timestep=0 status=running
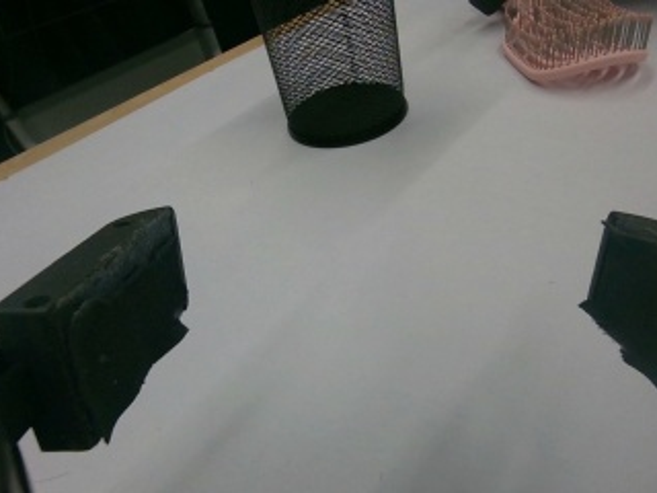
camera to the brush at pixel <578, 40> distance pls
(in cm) 29 cm
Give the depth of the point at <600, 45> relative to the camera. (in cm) 28 cm
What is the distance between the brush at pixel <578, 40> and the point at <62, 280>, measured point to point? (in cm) 33 cm
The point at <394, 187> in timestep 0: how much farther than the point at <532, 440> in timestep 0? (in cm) 11 cm
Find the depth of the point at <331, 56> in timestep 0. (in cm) 25 cm
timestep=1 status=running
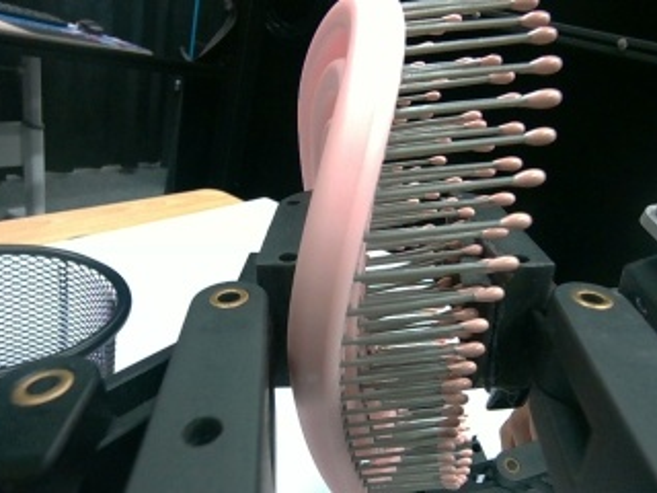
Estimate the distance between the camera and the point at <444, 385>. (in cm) 9 cm
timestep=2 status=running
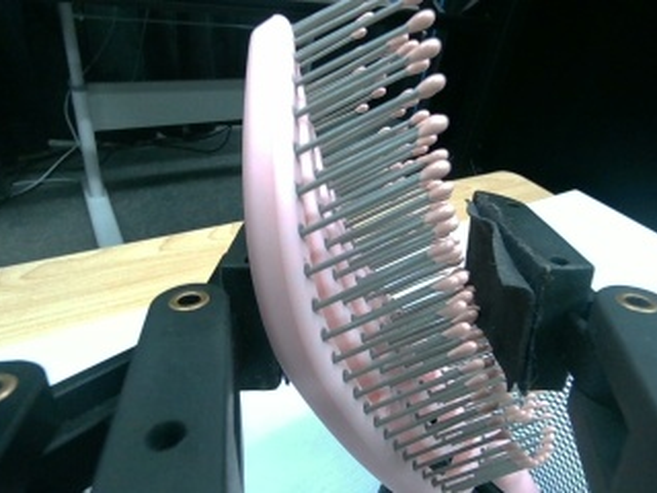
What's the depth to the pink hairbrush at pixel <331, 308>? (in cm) 8 cm
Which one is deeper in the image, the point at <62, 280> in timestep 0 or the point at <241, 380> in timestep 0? the point at <241, 380> in timestep 0
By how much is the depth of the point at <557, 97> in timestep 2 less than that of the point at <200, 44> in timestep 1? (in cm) 106 cm
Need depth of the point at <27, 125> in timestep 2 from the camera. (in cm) 147 cm
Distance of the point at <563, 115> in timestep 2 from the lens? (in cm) 117 cm
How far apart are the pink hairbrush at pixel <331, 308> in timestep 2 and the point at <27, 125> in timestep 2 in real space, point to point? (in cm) 174 cm
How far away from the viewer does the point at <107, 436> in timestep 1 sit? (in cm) 6 cm
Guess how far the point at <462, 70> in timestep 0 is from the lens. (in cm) 33 cm
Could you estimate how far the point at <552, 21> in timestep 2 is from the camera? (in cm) 116 cm
